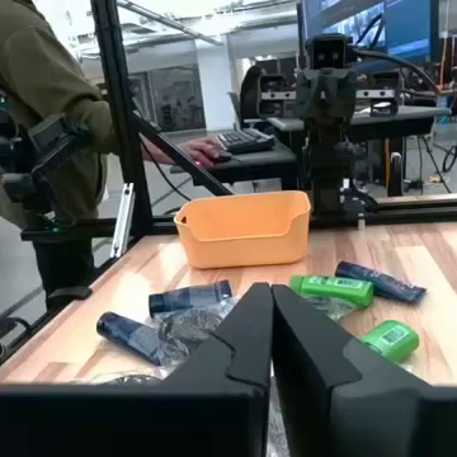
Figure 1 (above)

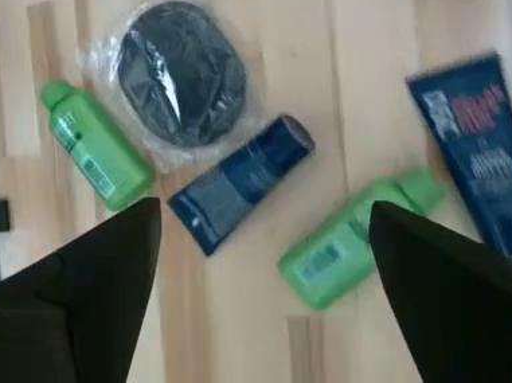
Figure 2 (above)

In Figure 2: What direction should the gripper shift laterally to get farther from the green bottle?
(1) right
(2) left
2
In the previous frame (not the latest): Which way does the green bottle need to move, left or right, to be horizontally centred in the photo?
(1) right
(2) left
2
